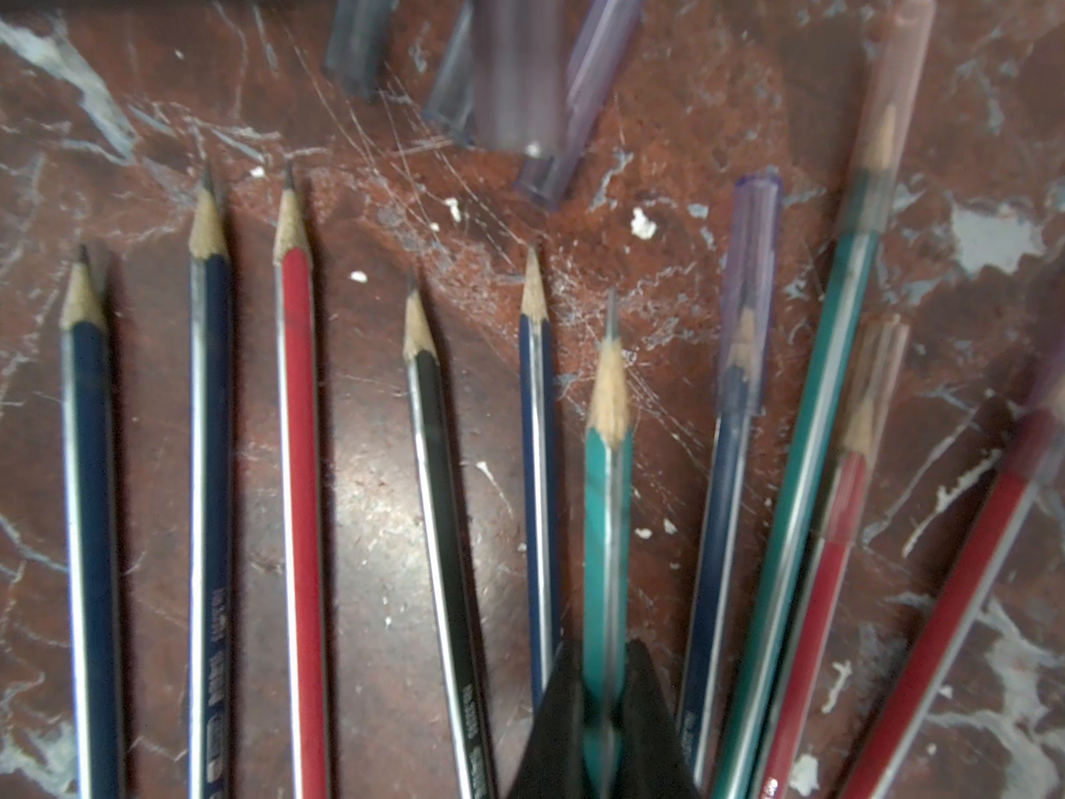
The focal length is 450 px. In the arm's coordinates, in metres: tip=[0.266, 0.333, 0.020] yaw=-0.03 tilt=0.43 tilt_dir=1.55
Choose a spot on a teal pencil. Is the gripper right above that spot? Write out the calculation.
Teal pencil: at (890, 101)
Going straight down, the gripper lands at: (603, 659)
Error right in the image ≈ 0.062 m
Error up in the image ≈ 0.113 m
Image right, in the arm's axes = (cos(yaw), sin(yaw)) = (cos(-0.03), sin(-0.03)) = (1.000, -0.030)
Image up, in the arm's axes = (-sin(yaw), cos(yaw)) = (0.030, 1.000)
Move = error right * image right + error up * image up = 0.062 * (1.000, -0.030) + 0.113 * (0.030, 1.000) = (0.065, 0.111) m
Goal = tip + move = (0.266, 0.333) + (0.065, 0.111) = (0.331, 0.444) m
Length of the move = sqrt(0.065^2 + 0.111^2) = 0.129 m
Lined up (within 0.02 m)? 0.129 >= 0.02, so no
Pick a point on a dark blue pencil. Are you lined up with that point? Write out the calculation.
Dark blue pencil: at (87, 367)
Going straight down, the gripper lands at: (603, 659)
Error right in the image ≈ -0.114 m
Error up in the image ≈ 0.057 m
Image right, in the arm's axes = (cos(yaw), sin(yaw)) = (cos(-0.03), sin(-0.03)) = (1.000, -0.030)
Image up, in the arm's axes = (-sin(yaw), cos(yaw)) = (0.030, 1.000)
Move = error right * image right + error up * image up = -0.114 * (1.000, -0.030) + 0.057 * (0.030, 1.000) = (-0.112, 0.060) m
Goal = tip + move = (0.266, 0.333) + (-0.112, 0.060) = (0.154, 0.393) m
Length of the move = sqrt((-0.112)^2 + 0.060^2) = 0.127 m
Lined up (within 0.02 m)? 0.127 >= 0.02, so no
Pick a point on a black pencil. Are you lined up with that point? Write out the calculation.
Black pencil: at (450, 570)
Going straight down, the gripper lands at: (603, 659)
Error right in the image ≈ -0.034 m
Error up in the image ≈ 0.015 m
Image right, in the arm's axes = (cos(yaw), sin(yaw)) = (cos(-0.03), sin(-0.03)) = (1.000, -0.030)
Image up, in the arm's axes = (-sin(yaw), cos(yaw)) = (0.030, 1.000)
Move = error right * image right + error up * image up = -0.034 * (1.000, -0.030) + 0.015 * (0.030, 1.000) = (-0.034, 0.016) m
Goal = tip + move = (0.266, 0.333) + (-0.034, 0.016) = (0.232, 0.349) m
Length of the move = sqrt((-0.034)^2 + 0.016^2) = 0.038 m
Lined up (within 0.02 m)? 0.038 >= 0.02, so no
